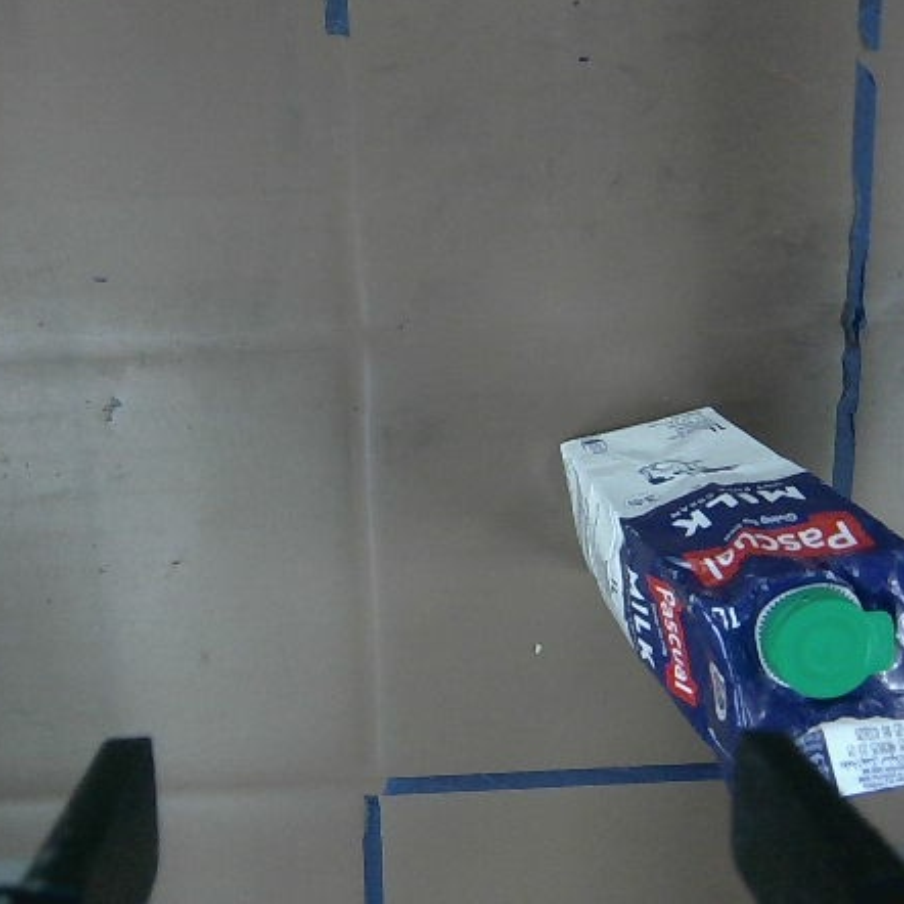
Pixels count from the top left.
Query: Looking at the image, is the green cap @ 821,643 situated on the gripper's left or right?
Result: Right, I think.
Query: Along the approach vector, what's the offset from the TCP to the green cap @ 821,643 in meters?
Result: Estimated 0.114 metres.
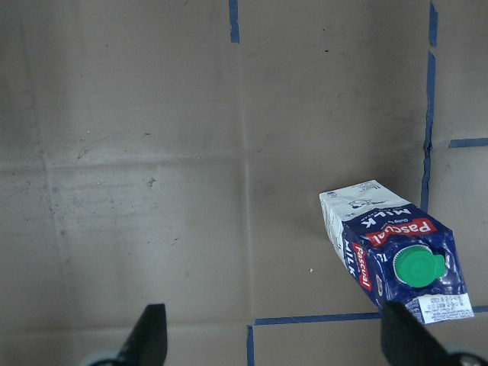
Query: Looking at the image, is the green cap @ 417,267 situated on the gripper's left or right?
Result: Right, I think.
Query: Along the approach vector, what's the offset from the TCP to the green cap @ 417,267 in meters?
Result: Estimated 0.115 metres.
